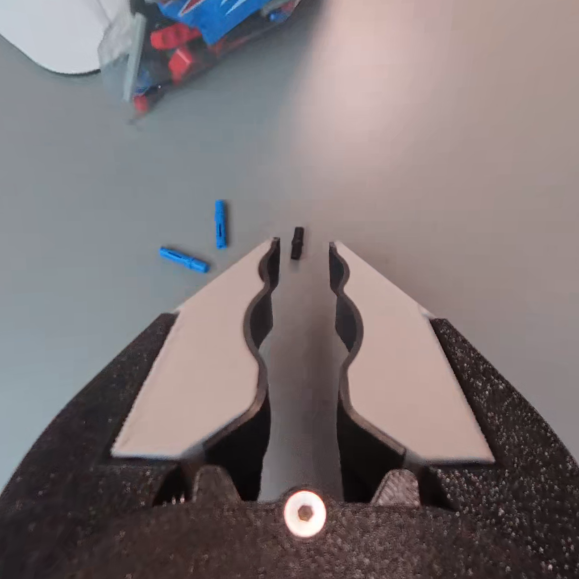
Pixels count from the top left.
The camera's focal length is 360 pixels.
Quick one: how much further out is the point at (268, 152) than the point at (140, 378)?
(a) 22 centimetres
(b) 11 centimetres
b
Tell me the distance from the viewpoint to the point at (391, 90).
(a) 20 centimetres
(b) 11 centimetres
a
The point at (379, 331) or the point at (13, 15): which one is nearer the camera?
(a) the point at (13, 15)
(b) the point at (379, 331)
b
depth from camera for the point at (519, 63)
(a) 11 centimetres
(b) 39 centimetres
(c) 20 centimetres
c
Is the gap between the camera and the point at (50, 174) smaller than 8 centimetres?
(a) Yes
(b) No
b
Q: distance between the point at (268, 152) and the point at (140, 378)?
(a) 8 centimetres
(b) 15 centimetres
b
